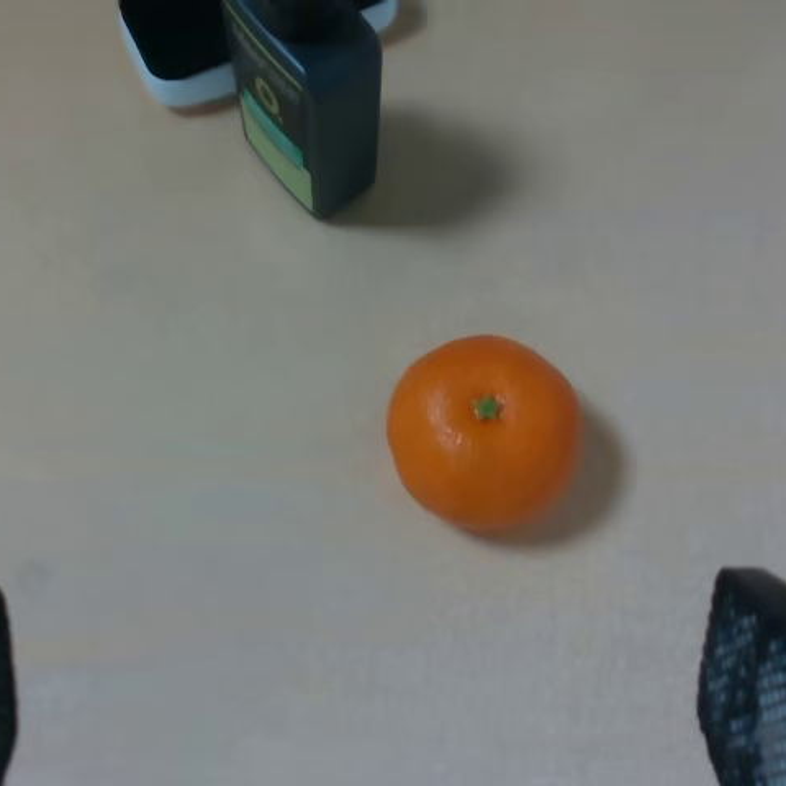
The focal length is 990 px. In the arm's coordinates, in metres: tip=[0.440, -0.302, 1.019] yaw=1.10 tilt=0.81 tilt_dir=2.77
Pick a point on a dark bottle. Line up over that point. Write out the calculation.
Dark bottle: pixel (307, 56)
Where the gripper would land: (379, 766)
Error right in the picture ≈ -0.019 m
Error up in the picture ≈ 0.242 m
Picture right, in the arm's axes = (cos(yaw), sin(yaw)) = (cos(1.10), sin(1.10)) = (0.454, 0.891)
Picture up, in the arm's axes = (-sin(yaw), cos(yaw)) = (-0.891, 0.454)
Move = error right · picture right + error up · picture up = -0.019 · (0.454, 0.891) + 0.242 · (-0.891, 0.454) = (-0.224, 0.093) m
Goal = tip + move = (0.440, -0.302) + (-0.224, 0.093) = (0.216, -0.209) m
Length of the move = √((-0.224)² + 0.093²) = 0.243 m
Already lined up (within 0.02 m)? 0.243 ≥ 0.02, so no
